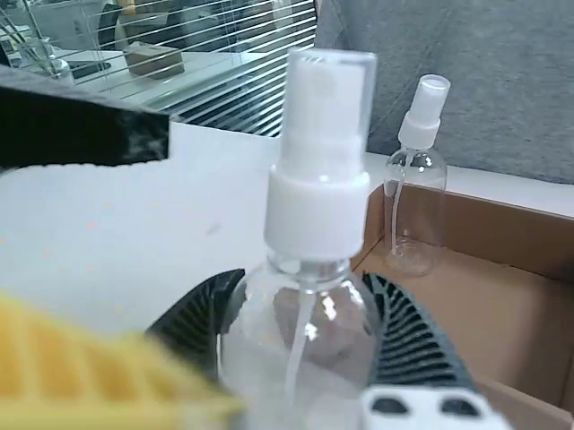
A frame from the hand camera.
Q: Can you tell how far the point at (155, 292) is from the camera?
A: Its depth is about 330 millimetres.
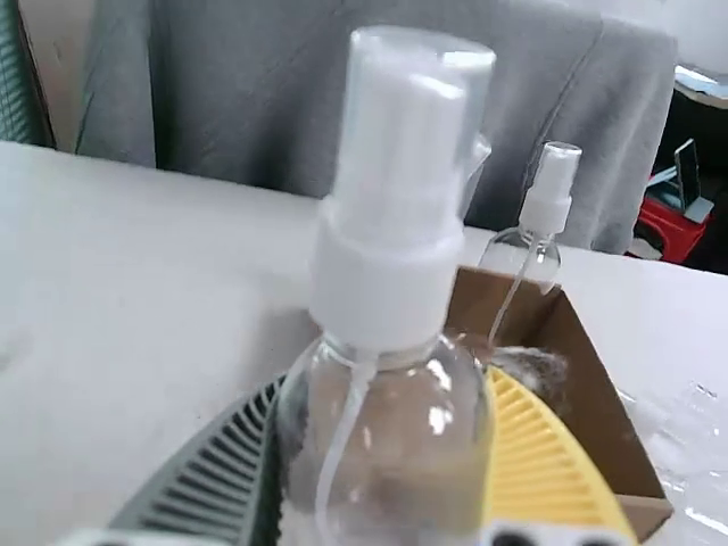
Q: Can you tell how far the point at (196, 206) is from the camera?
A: Its depth is about 382 millimetres.
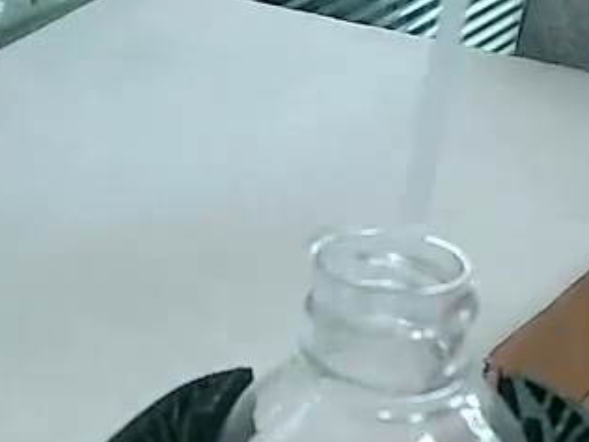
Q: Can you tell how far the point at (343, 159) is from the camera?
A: Its depth is about 446 millimetres.
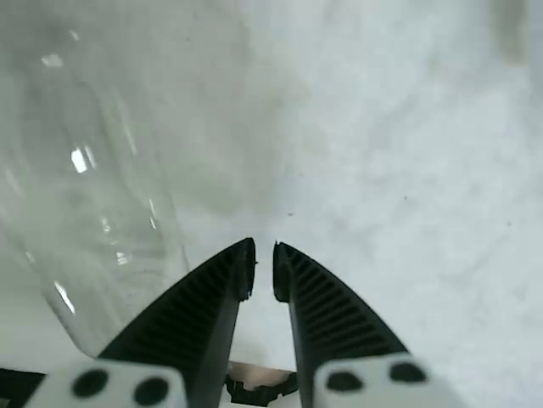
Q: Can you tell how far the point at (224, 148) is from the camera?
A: Its depth is about 114 millimetres.
